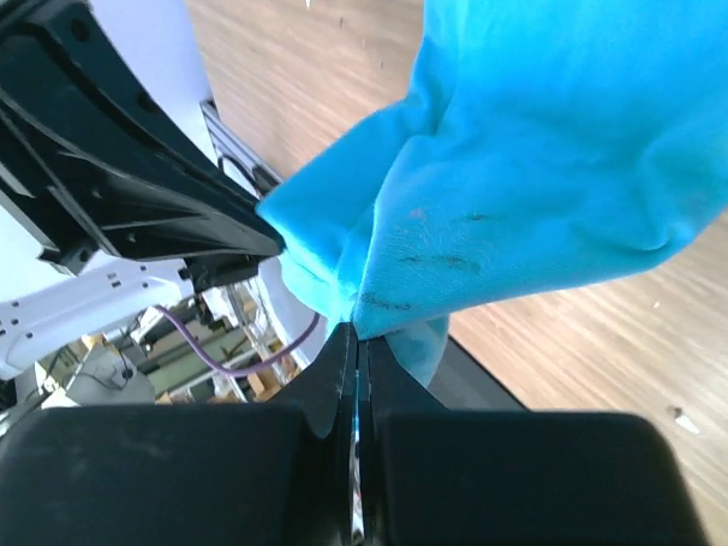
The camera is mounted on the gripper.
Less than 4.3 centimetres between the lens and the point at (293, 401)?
no

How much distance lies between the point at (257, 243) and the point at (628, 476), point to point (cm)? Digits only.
19.9

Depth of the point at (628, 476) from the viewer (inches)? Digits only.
1.2

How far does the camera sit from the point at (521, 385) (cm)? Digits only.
32.6

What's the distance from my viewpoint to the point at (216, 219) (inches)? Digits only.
8.1

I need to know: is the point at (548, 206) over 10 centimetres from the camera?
yes

